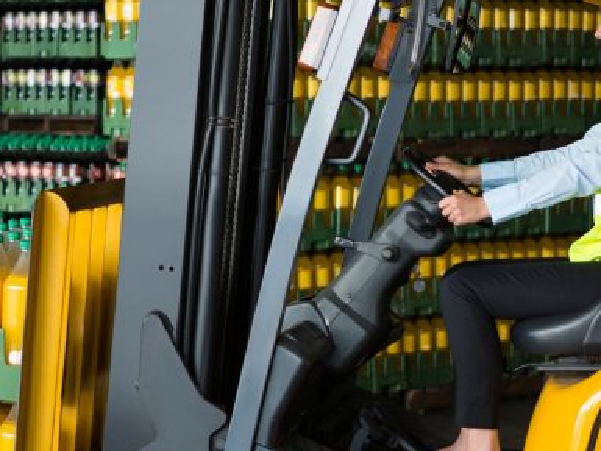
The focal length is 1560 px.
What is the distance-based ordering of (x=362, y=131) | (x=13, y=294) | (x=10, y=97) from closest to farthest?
(x=362, y=131) < (x=13, y=294) < (x=10, y=97)

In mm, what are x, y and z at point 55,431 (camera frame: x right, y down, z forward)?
(-758, 638, 4814)

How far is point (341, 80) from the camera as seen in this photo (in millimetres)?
4266

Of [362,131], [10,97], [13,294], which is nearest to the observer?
[362,131]

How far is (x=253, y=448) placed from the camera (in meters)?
4.44

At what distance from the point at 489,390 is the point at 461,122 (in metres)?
6.02

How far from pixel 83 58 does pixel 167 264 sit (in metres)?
7.53

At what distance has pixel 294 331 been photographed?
4.58 meters

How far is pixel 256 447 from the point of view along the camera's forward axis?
4.44m

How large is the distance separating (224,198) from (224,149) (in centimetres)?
15

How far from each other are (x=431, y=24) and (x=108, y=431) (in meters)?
1.57

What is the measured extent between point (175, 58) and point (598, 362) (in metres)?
1.56

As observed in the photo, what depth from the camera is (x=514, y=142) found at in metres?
11.0

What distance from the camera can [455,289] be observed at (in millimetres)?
4637

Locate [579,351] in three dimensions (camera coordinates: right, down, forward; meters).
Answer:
(0.81, 0.37, 4.52)

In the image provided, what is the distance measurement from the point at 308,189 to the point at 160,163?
64cm

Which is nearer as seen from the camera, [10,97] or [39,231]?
[39,231]

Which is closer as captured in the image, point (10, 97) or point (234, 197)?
point (234, 197)

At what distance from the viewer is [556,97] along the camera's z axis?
1110cm

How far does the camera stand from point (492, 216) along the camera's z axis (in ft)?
14.8

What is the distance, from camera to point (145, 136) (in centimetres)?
474

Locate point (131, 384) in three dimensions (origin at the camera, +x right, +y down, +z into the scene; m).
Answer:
(-0.51, 0.48, 4.72)
